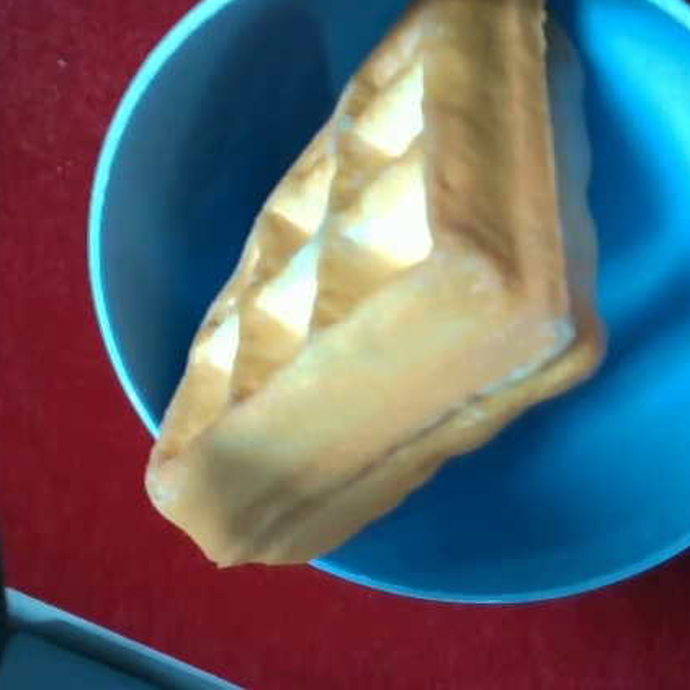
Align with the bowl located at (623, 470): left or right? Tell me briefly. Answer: I'm going with right.
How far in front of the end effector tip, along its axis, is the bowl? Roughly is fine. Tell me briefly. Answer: 6 cm in the pointing direction.
